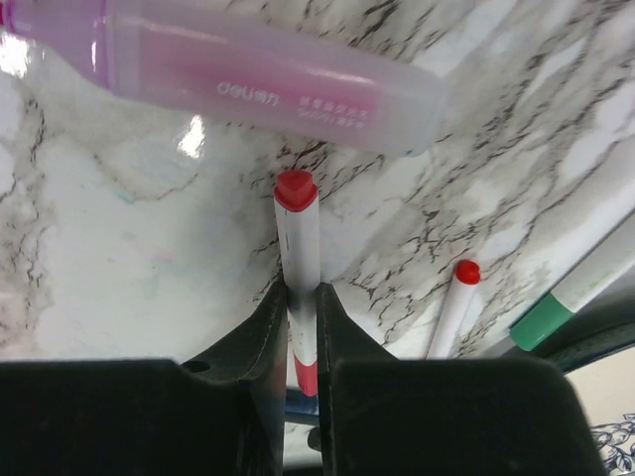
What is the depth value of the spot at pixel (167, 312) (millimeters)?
I'd estimate 155 millimeters.

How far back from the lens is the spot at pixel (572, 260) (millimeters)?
That's 161 millimeters.

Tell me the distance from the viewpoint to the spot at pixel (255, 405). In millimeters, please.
71 millimeters, roughly.

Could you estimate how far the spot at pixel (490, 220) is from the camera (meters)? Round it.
0.14 meters from the camera.

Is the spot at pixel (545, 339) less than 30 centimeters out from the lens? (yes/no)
Yes

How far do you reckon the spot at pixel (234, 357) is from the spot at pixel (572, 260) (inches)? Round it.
The distance is about 6 inches.

